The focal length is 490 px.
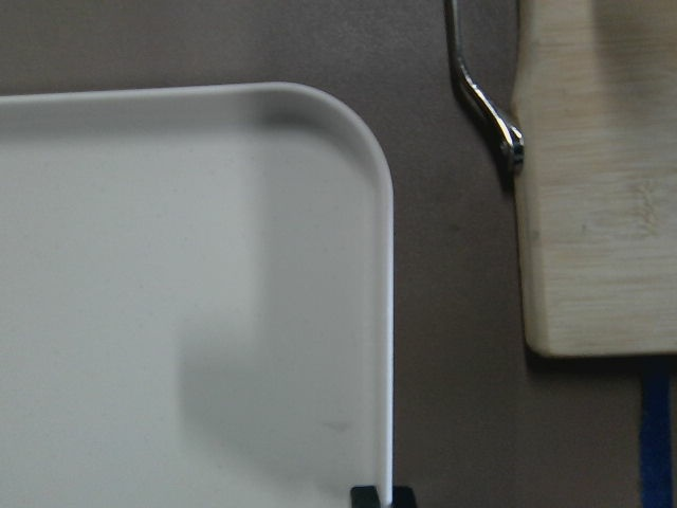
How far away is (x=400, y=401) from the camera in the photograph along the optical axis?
16.3cm

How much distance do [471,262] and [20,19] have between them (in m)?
0.181

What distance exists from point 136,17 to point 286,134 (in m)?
0.068

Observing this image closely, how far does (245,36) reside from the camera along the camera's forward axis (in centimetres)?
16.8

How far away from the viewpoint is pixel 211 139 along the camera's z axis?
0.170 m

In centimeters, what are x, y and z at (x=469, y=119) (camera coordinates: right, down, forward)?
(4.3, -4.4, 16.1)

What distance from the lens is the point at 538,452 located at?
0.521 feet

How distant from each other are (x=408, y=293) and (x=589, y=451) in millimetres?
77

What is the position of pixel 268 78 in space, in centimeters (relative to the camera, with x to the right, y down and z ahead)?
(-2.4, -5.9, 16.7)

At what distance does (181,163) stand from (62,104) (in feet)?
0.149

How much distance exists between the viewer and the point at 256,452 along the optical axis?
16.8cm

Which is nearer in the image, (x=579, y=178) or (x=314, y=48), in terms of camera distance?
(x=579, y=178)

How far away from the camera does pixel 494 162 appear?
0.528 feet

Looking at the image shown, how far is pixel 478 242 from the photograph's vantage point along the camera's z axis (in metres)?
0.161

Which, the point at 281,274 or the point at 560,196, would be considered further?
the point at 281,274

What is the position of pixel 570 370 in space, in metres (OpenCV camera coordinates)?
(0.075, 0.038, 0.158)

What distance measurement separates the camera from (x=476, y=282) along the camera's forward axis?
161 millimetres

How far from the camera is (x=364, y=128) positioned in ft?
0.529

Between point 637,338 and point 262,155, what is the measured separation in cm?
13.1

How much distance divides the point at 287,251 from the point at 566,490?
12.0 cm
